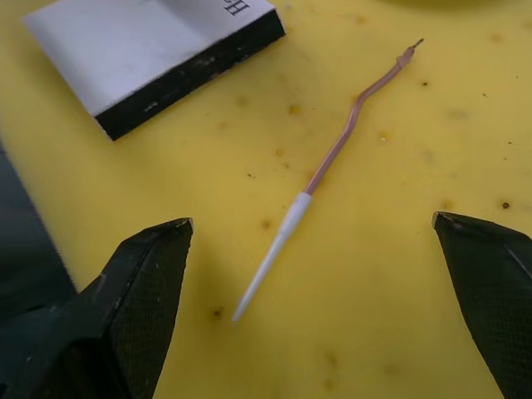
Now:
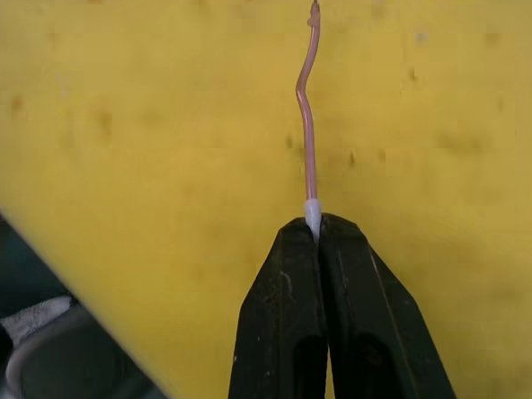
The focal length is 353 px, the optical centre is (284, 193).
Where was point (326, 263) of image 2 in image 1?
on the gripper
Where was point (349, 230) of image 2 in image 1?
on the gripper
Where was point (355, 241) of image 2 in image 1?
on the gripper
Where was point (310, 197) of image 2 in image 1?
moved
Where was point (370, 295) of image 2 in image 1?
on the gripper
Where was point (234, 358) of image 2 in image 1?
on the gripper
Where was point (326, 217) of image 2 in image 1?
on the gripper
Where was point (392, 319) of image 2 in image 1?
on the gripper
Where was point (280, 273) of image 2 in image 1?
on the gripper
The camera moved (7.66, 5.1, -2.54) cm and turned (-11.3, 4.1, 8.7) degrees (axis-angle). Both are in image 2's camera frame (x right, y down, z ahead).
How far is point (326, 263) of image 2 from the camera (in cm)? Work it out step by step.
Same point in image 1: it moves with the camera, so can't triangulate
Estimated depth: about 7.6 cm
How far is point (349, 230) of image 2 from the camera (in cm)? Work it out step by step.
Same point in image 1: it moves with the camera, so can't triangulate
Estimated depth: about 8.5 cm
